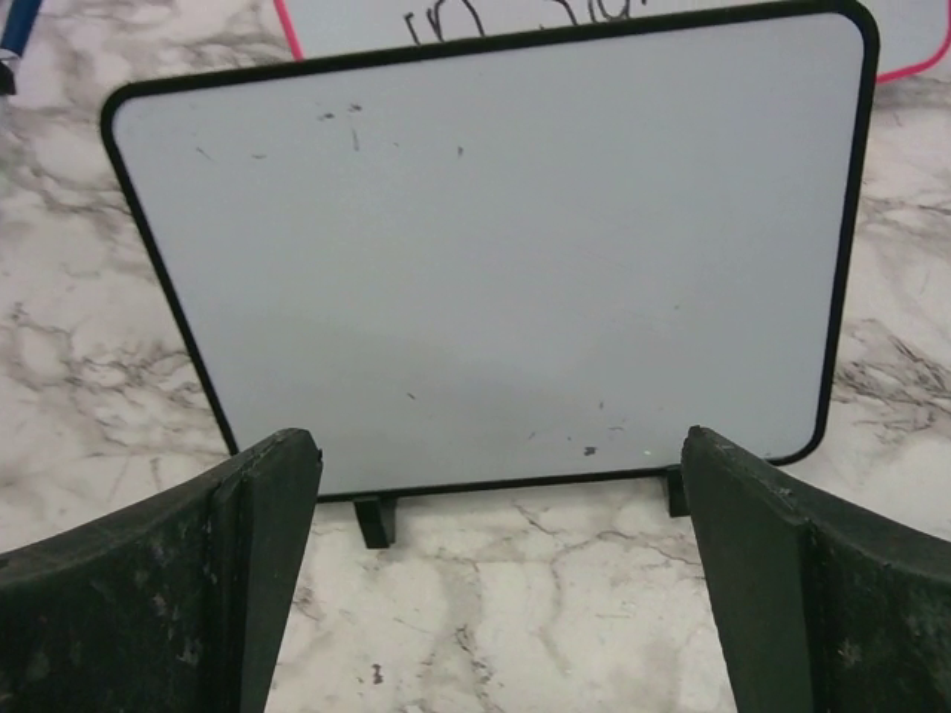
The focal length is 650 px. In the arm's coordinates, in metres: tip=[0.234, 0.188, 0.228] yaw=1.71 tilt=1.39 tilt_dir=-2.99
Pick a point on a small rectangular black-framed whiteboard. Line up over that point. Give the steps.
Small rectangular black-framed whiteboard: at (492, 230)
Going straight down, the gripper lands at: (549, 598)
Offset right in the image ≈ -0.011 m
Offset up in the image ≈ 0.122 m
Image right, in the arm's axes = (cos(yaw), sin(yaw)) = (cos(1.71), sin(1.71)) = (-0.139, 0.990)
Image up, in the arm's axes = (-sin(yaw), cos(yaw)) = (-0.990, -0.139)
Move = offset right × image right + offset up × image up = -0.011 × (-0.139, 0.990) + 0.122 × (-0.990, -0.139) = (-0.119, -0.028) m
Goal = tip + move = (0.234, 0.188) + (-0.119, -0.028) = (0.115, 0.160) m
Distance to move = √((-0.119)² + (-0.028)²) = 0.122 m
Lined up to begin with (within 0.02 m)? 0.122 ≥ 0.02, so no
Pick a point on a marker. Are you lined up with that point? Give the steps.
Marker: at (15, 43)
Going straight down, the gripper lands at: (549, 598)
Offset right in the image ≈ -0.267 m
Offset up in the image ≈ 0.259 m
Image right, in the arm's axes = (cos(yaw), sin(yaw)) = (cos(1.71), sin(1.71)) = (-0.139, 0.990)
Image up, in the arm's axes = (-sin(yaw), cos(yaw)) = (-0.990, -0.139)
Move = offset right × image right + offset up × image up = -0.267 × (-0.139, 0.990) + 0.259 × (-0.990, -0.139) = (-0.219, -0.300) m
Goal = tip + move = (0.234, 0.188) + (-0.219, -0.300) = (0.015, -0.112) m
Distance to move = √((-0.219)² + (-0.300)²) = 0.371 m
Lined up (within 0.02 m)? 0.371 ≥ 0.02, so no
